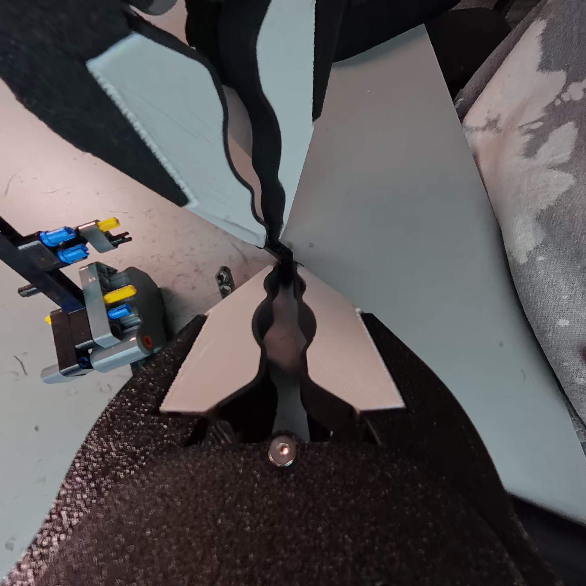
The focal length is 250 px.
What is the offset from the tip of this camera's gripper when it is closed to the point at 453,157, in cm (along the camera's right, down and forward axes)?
(11.3, -8.0, 2.0)

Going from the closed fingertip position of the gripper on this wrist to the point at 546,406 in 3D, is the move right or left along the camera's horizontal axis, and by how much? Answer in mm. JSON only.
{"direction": "right", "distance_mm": 140}

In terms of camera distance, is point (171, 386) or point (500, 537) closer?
point (500, 537)

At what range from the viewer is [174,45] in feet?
0.19

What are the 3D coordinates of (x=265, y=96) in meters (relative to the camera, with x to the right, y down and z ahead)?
(-0.009, -0.062, 0.078)

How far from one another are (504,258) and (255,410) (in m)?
0.18

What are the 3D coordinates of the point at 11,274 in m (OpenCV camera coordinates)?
(-0.178, -0.012, 0.156)

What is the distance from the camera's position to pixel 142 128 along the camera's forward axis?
62mm

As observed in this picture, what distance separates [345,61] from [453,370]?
0.24m

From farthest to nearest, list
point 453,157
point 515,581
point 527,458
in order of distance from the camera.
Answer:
point 453,157 > point 527,458 > point 515,581

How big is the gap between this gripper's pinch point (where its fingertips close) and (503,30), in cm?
41.0

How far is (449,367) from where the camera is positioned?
0.14 meters

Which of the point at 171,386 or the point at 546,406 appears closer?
the point at 171,386

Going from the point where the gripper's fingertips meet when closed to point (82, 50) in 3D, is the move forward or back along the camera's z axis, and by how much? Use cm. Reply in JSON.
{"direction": "back", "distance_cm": 10.5}

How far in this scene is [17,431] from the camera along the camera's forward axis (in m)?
0.14

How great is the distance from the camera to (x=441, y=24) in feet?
0.92

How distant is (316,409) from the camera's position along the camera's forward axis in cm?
7.6

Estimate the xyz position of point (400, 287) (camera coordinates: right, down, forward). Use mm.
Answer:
(67, -3, 152)

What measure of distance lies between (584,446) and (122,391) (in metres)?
0.22

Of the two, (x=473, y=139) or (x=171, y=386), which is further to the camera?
(x=473, y=139)

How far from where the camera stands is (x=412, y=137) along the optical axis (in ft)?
0.58

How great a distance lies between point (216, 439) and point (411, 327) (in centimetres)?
12.6

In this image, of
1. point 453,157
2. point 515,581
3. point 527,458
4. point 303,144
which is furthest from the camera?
point 453,157

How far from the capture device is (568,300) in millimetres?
123

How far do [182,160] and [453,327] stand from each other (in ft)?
0.52

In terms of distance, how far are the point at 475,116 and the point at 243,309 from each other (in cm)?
22.3

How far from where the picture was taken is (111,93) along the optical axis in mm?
55
